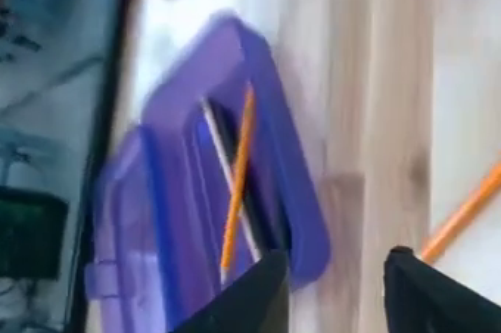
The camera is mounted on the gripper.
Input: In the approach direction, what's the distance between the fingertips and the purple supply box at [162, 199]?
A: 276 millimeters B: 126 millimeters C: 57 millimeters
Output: A: 276 millimeters
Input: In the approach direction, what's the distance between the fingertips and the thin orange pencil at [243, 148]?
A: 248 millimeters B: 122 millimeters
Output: A: 248 millimeters
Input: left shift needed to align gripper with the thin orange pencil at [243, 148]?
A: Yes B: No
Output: A: Yes
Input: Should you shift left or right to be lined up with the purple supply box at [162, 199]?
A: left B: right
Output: A: left
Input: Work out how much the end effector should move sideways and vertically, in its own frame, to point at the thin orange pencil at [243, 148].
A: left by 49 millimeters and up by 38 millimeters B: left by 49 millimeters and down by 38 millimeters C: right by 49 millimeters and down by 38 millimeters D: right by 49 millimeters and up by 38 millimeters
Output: B: left by 49 millimeters and down by 38 millimeters
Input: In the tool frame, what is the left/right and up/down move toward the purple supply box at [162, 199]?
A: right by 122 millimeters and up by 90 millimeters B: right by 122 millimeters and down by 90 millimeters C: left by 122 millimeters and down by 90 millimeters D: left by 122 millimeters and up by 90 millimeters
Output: C: left by 122 millimeters and down by 90 millimeters
